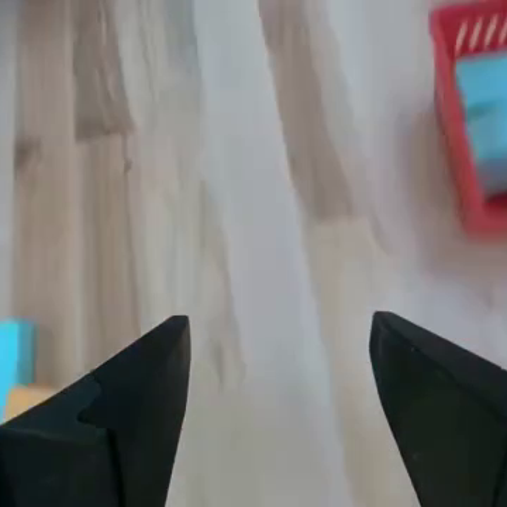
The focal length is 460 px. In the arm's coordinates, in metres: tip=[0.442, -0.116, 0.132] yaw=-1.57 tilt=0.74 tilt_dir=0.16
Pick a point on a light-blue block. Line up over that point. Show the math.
Light-blue block: pixel (3, 338)
Going straight down, the gripper lands at: (296, 385)
Gap right in the picture: about -0.156 m
Gap up in the picture: about 0.024 m
Picture right, in the arm's axes = (cos(yaw), sin(yaw)) = (cos(-1.57), sin(-1.57)) = (0.001, -1.000)
Picture up, in the arm's axes = (-sin(yaw), cos(yaw)) = (1.000, 0.001)
Move = gap right * picture right + gap up * picture up = -0.156 * (0.001, -1.000) + 0.024 * (1.000, 0.001) = (0.024, 0.156) m
New position = tip + move = (0.442, -0.116) + (0.024, 0.156) = (0.466, 0.040) m
Distance to move = sqrt(0.024^2 + 0.156^2) = 0.158 m
Already lined up (within 0.02 m)? 0.158 >= 0.02, so no
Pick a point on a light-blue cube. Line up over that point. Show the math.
Light-blue cube: pixel (502, 128)
Going straight down, the gripper lands at: (296, 385)
Gap right in the picture: about 0.101 m
Gap up in the picture: about 0.109 m
Picture right, in the arm's axes = (cos(yaw), sin(yaw)) = (cos(-1.57), sin(-1.57)) = (0.001, -1.000)
Picture up, in the arm's axes = (-sin(yaw), cos(yaw)) = (1.000, 0.001)
Move = gap right * picture right + gap up * picture up = 0.101 * (0.001, -1.000) + 0.109 * (1.000, 0.001) = (0.109, -0.101) m
New position = tip + move = (0.442, -0.116) + (0.109, -0.101) = (0.551, -0.217) m
Distance to move = sqrt(0.109^2 + (-0.101)^2) = 0.149 m
Already lined up (within 0.02 m)? 0.149 >= 0.02, so no
